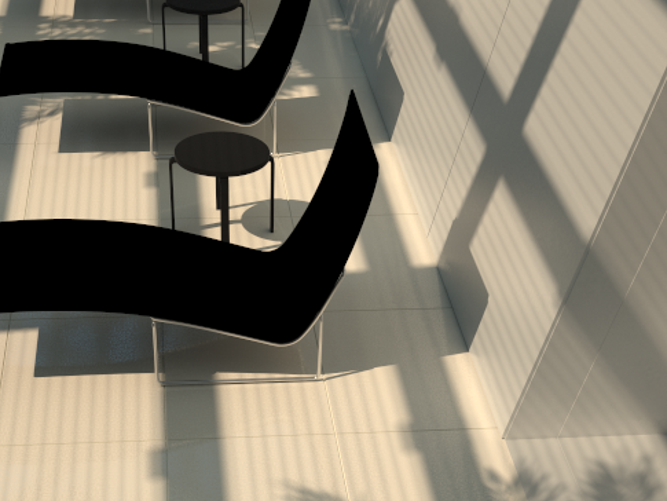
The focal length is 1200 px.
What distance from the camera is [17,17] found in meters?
10.7

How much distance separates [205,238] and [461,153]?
5.24ft

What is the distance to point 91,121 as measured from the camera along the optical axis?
8.92 m

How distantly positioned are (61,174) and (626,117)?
4.15 meters

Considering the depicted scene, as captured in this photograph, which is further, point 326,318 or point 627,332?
point 326,318

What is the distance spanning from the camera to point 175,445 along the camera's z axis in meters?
5.67

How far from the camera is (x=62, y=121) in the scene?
350 inches

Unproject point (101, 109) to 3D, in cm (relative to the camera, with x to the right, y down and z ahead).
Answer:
(-168, -98, 912)

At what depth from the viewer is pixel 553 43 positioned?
6.25 meters

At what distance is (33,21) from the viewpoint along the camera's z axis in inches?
419

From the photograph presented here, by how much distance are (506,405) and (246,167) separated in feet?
7.27

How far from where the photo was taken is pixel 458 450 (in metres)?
5.73

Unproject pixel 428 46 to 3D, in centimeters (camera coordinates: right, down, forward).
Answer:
(61, -127, 836)

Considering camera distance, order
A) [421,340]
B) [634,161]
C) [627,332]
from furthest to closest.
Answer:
[421,340]
[627,332]
[634,161]

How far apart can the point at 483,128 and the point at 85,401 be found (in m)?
2.67

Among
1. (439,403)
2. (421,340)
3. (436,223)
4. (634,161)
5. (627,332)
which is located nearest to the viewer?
(634,161)

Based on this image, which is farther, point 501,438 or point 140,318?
point 140,318

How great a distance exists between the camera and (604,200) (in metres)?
5.31

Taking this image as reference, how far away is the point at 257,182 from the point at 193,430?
2.73m

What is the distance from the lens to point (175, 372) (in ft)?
20.4

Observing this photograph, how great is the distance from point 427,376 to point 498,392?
0.45 meters

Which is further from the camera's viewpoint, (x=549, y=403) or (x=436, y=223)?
(x=436, y=223)

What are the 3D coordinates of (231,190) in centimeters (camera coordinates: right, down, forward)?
(-66, -37, 807)
